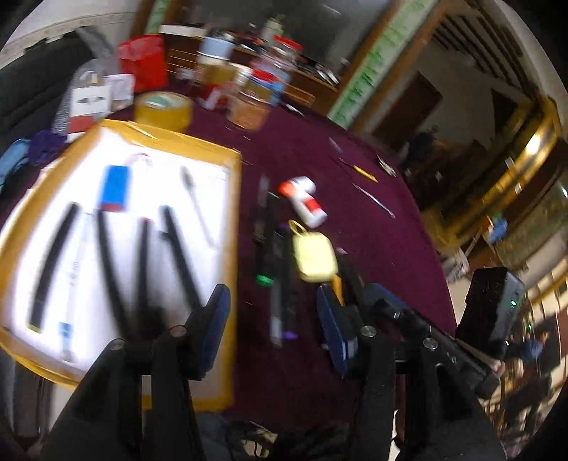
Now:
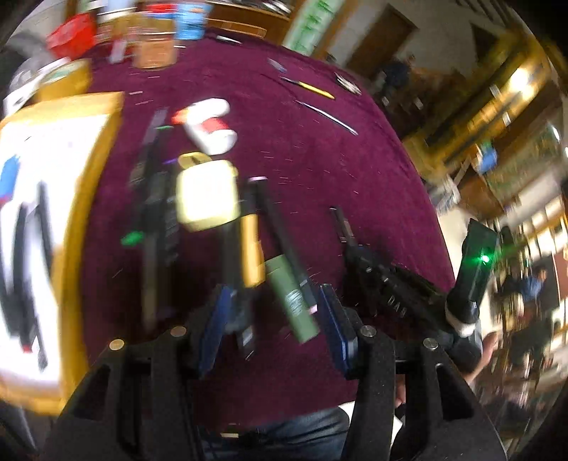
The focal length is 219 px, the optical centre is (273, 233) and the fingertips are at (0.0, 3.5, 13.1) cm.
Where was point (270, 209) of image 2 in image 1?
[347, 273]
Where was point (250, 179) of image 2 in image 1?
[336, 249]
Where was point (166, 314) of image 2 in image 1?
[289, 338]
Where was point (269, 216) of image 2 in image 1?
[347, 278]
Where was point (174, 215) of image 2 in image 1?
[293, 267]
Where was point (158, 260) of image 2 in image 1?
[282, 299]
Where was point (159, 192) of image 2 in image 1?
[281, 248]
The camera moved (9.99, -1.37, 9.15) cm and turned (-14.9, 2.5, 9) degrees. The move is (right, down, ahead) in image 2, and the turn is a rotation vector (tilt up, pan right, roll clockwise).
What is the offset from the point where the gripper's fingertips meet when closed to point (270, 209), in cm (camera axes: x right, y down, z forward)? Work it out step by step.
Same point in image 1: (347, 273)
Lens distortion: too large to triangulate
Depth by eye ≈ 21.7 cm
Right of the camera = (x - centre x) * depth / focal length = (270 - 273) * 21.7 / 219 = -0.3 cm
Down from the camera = (y - centre y) * depth / focal length = (209 - 233) * 21.7 / 219 = -2.4 cm
Offset = (right, down, depth) - fingertips = (-0.3, -2.4, 21.7) - (0.0, 3.5, 13.1) = (-0.3, -5.9, 8.6) cm
Would the fingertips close on that exact spot? no
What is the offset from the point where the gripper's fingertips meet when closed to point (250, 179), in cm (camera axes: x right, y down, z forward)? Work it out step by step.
Same point in image 1: (336, 249)
Lens distortion: small
With the camera's turn undone = (336, 249) rotated by (14.9, -2.5, -9) degrees = (324, 182)
Shift in x = 324 - 250 = 74 px
Pixels from centre = 324 - 273 = 51 px
Depth = (focal length * move right - pixels from centre * move ahead) / shift = (219 * 9.99 - 51 * 9.15) / 74 = (2187.81 - 466.65) / 74 = 1721.16 / 74 = 23.3 cm
Right of the camera = (x - centre x) * depth / focal length = (250 - 273) * 23.3 / 219 = -2.4 cm
Down from the camera = (y - centre y) * depth / focal length = (179 - 233) * 23.3 / 219 = -5.7 cm
Offset = (right, down, depth) - fingertips = (-2.4, -5.7, 23.3) - (0.0, 3.5, 13.1) = (-2.4, -9.2, 10.2) cm
Would the fingertips close on that exact spot? no
